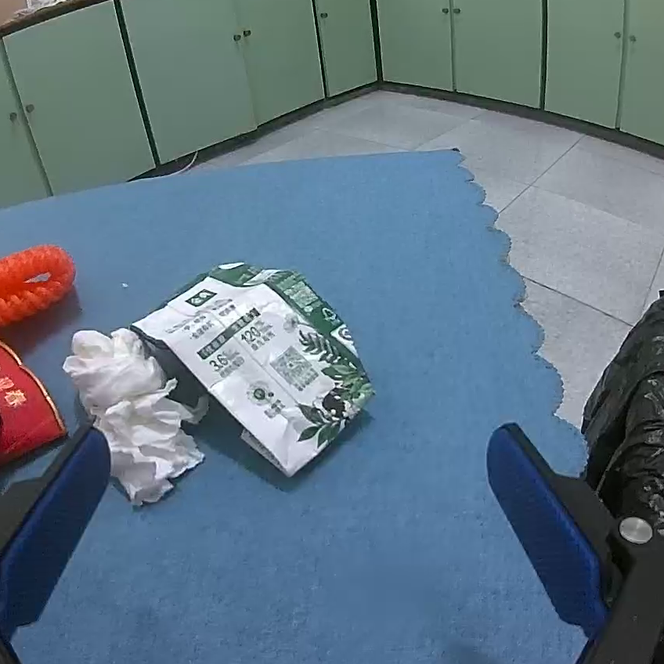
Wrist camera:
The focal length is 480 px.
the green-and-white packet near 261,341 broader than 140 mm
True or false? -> False.
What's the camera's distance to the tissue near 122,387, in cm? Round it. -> 19 cm.
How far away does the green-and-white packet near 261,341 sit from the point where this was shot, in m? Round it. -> 0.20 m.
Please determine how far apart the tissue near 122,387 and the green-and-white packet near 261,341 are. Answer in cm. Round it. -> 6 cm.
